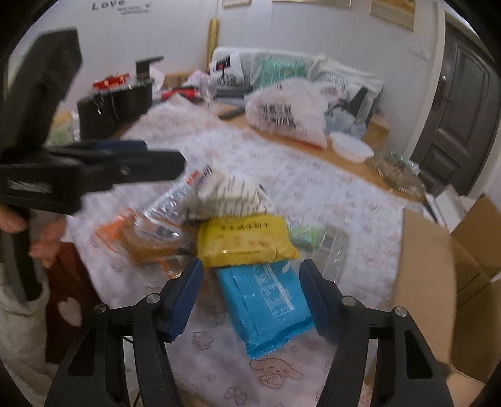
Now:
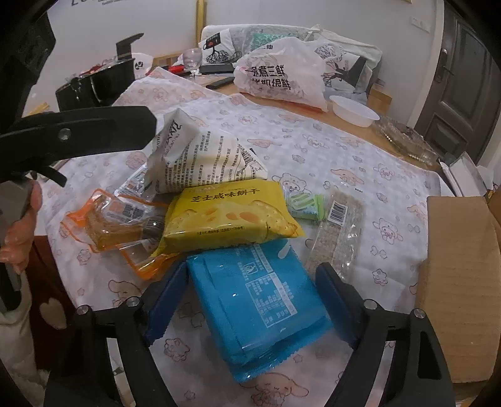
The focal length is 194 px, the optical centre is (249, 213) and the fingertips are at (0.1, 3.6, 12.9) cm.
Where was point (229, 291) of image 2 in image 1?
[249, 292]
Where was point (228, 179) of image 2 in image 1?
[246, 214]
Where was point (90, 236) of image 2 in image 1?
[126, 249]
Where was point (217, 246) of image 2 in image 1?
[241, 263]
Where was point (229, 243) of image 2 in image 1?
[249, 262]
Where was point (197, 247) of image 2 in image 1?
[226, 263]
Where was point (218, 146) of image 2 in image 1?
[241, 188]
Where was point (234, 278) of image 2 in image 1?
[252, 284]
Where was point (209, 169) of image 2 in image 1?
[232, 205]
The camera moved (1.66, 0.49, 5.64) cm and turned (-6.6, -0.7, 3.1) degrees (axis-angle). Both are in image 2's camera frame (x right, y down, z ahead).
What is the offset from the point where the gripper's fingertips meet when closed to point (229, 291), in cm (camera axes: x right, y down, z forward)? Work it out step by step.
Same point in image 1: (249, 292)
Lens distortion: small
With the camera's turn undone = (249, 292) rotated by (6.6, 0.7, -3.1) degrees = (255, 267)
Parallax in x = 255 - 229 = 26 px
Pixels from centre = 255 - 249 = 6 px
Depth = (focal length * move right - pixels from centre * move ahead) / parallax = (194 * 1.66 - 6 * 5.64) / 26 = (322.04 - 33.84) / 26 = 288.2 / 26 = 11.1 cm
Right of the camera: about -1.2 cm
Down from the camera: about 4.8 cm
From the fingertips = (right, down, depth) - fingertips = (-1.2, 4.8, 11.1) - (0.1, 3.6, 12.9) = (-1.3, 1.2, -1.8) cm
Would the fingertips close on that exact spot? yes
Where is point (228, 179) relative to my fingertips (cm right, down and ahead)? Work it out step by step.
Same point in image 1: (246, 214)
Lens distortion: small
With the camera's turn undone = (246, 214) rotated by (6.6, 0.7, -3.1) degrees = (248, 192)
Parallax in x = 248 - 228 = 20 px
Pixels from centre = 248 - 249 = -1 px
Depth = (focal length * move right - pixels from centre * move ahead) / parallax = (194 * 1.66 - (-1) * 5.64) / 20 = (322.04 - (-5.64)) / 20 = 327.68 / 20 = 16.4 cm
Right of the camera = (x - centre x) * depth / focal length = (228 - 249) * 16.4 / 194 = -1.8 cm
Down from the camera = (y - centre y) * depth / focal length = (179 - 213) * 16.4 / 194 = -2.9 cm
From the fingertips = (right, down, depth) - fingertips = (-1.8, -2.9, 16.4) - (0.1, 3.6, 12.9) = (-1.9, -6.5, 3.5) cm
Would the fingertips close on that exact spot? no
